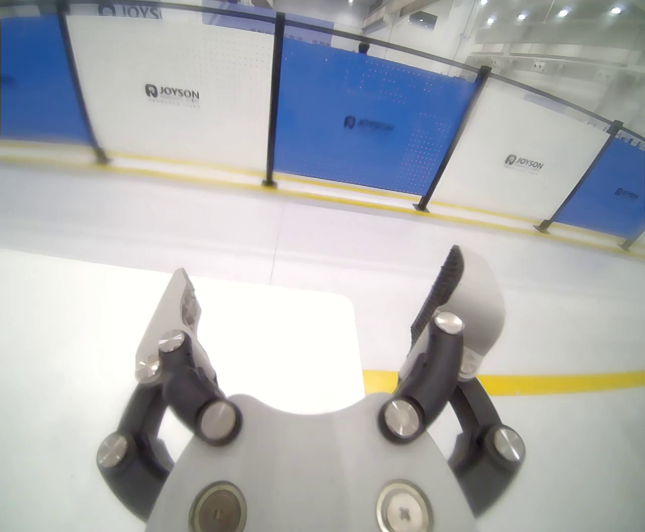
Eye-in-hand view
The spot at pixel (454, 205) nearer to the lens than the spot at pixel (208, 174)?
no
Tell me: the spot at pixel (499, 214) or the spot at pixel (109, 212), which is nearer the camera? Use a full sentence.
The nearer to the camera, of the spot at pixel (499, 214) and the spot at pixel (109, 212), is the spot at pixel (109, 212).
The spot at pixel (462, 173) is how far from the camera? Use a full sentence.
Measured from the camera, the spot at pixel (462, 173) is 2.16 m away.
